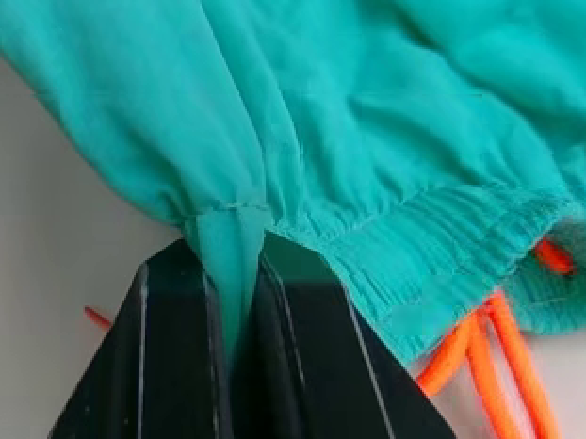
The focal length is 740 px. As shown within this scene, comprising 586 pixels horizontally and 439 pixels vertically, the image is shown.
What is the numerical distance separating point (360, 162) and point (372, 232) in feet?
0.055

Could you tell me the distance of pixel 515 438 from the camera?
0.490ft

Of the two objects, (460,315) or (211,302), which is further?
(460,315)

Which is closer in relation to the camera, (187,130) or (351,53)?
(187,130)

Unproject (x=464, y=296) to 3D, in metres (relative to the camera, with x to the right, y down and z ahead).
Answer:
(0.029, 0.013, 0.136)

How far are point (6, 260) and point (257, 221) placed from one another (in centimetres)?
12.5

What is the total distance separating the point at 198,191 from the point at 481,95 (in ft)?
0.345

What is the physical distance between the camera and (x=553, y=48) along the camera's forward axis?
18.6 centimetres

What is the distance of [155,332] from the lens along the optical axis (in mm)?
70

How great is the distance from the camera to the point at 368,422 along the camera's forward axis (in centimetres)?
6.6

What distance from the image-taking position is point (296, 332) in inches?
2.86

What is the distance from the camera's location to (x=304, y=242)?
131mm

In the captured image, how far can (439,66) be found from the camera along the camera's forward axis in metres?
0.177

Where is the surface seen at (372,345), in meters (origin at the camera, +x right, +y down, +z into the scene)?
(0.007, 0.012, 0.073)

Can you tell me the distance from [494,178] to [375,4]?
59mm

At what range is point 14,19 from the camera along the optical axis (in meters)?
0.102

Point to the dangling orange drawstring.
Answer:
(511,392)

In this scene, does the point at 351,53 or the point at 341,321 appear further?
the point at 351,53
